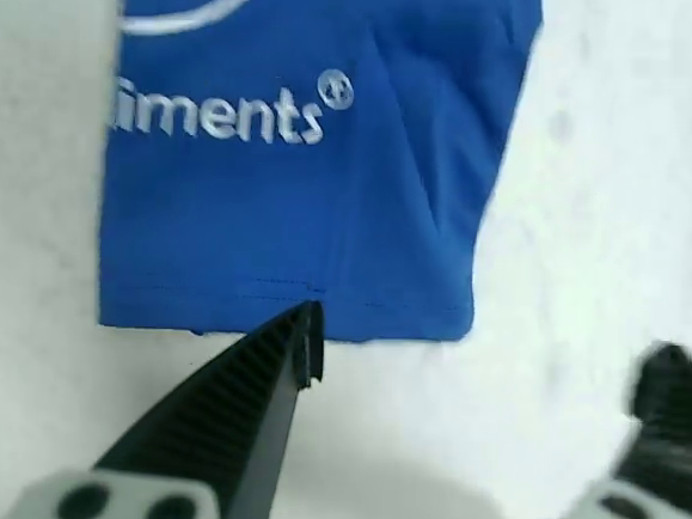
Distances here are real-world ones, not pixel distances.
Pixel 543,2 lies at a distance from pixel 136,164 of about 171mm.
The depth of pixel 543,2 is 191mm.
Of pixel 146,19 and pixel 255,355, the more distant from the viewpoint is pixel 146,19.
The image puts pixel 42,60 at a depth of 218mm.
The straight-line distance between pixel 411,323 and pixel 146,19 is 163mm.
Pixel 411,323 appears at a camera distance of 239mm.
From where the picture was taken, pixel 585,471 is about 256mm away.
